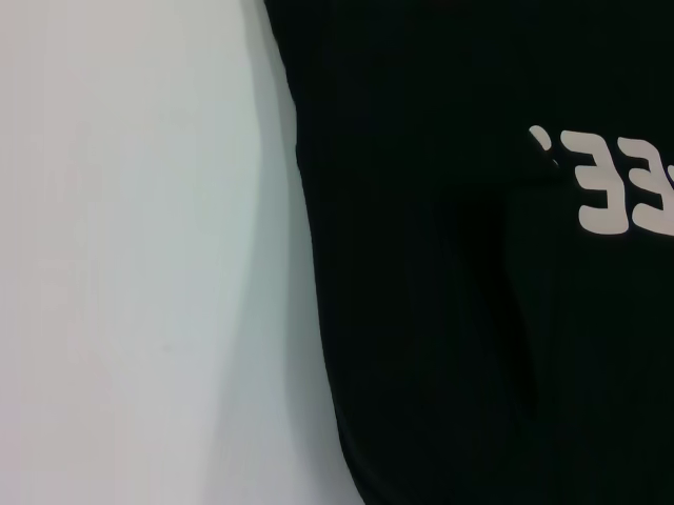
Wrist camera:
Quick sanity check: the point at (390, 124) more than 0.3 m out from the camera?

Nope

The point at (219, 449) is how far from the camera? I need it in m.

0.193 m

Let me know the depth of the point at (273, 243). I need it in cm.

22.3 cm

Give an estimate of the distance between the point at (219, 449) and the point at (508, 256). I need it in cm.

12.9 cm

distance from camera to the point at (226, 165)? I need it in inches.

8.8 in

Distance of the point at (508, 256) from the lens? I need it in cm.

24.8 cm

